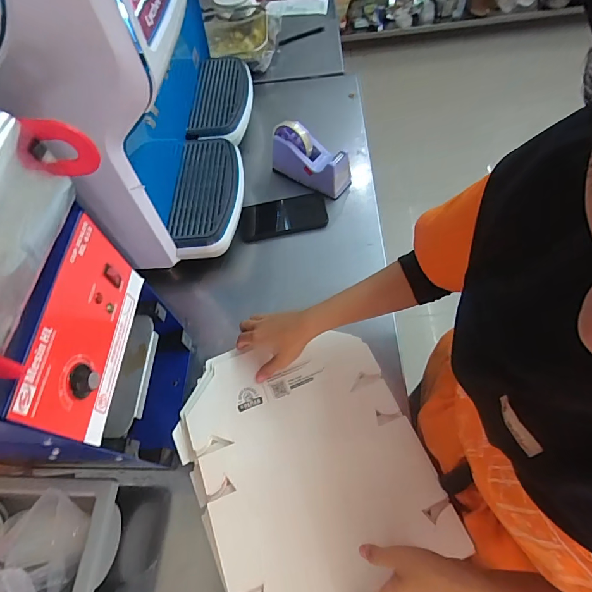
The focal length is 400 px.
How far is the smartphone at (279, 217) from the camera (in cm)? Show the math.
Edges: (239, 226), (326, 209)
Real span parallel to the image plane ≈ 17.3 cm
Span in pixels = √((326 - 239)² + (226 - 209)²) = 89 px
Depth = focal length × real span / span in pixels = 400 × 17.3 / 89 = 77.8 cm
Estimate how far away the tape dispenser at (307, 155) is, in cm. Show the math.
Edges: (272, 139), (351, 180)
Real span parallel to the image plane ≈ 17.4 cm
Span in pixels = √((351 - 272)² + (180 - 139)²) = 89 px
Depth = focal length × real span / span in pixels = 400 × 17.4 / 89 = 78.2 cm
